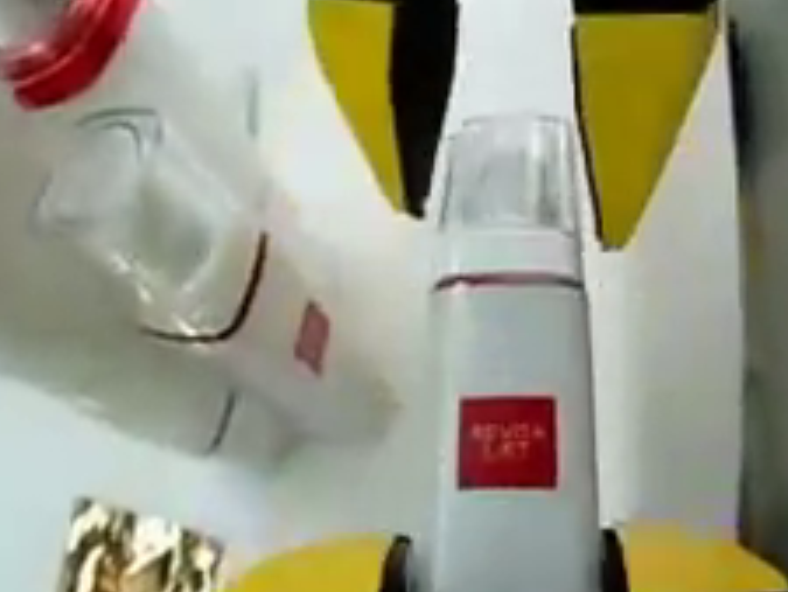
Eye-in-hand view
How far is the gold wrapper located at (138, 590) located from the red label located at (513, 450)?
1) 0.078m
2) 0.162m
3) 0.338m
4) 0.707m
2) 0.162m

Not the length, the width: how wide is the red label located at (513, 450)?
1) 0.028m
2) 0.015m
2) 0.015m

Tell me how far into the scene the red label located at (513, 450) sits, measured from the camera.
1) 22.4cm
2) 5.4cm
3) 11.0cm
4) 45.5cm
3) 11.0cm

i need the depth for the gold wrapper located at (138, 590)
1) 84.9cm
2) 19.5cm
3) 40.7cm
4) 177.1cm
2) 19.5cm

